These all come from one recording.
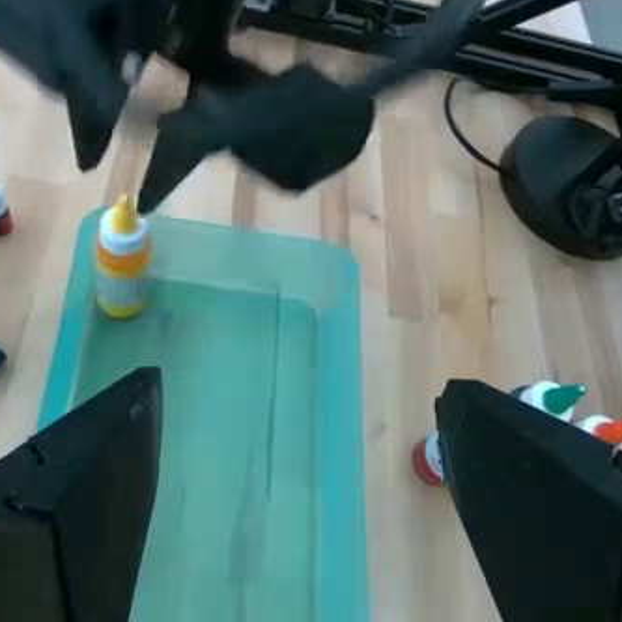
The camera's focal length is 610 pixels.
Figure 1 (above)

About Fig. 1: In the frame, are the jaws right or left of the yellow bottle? right
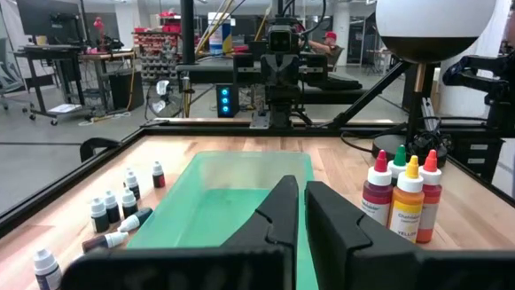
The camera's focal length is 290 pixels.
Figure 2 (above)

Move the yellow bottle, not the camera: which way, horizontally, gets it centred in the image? left
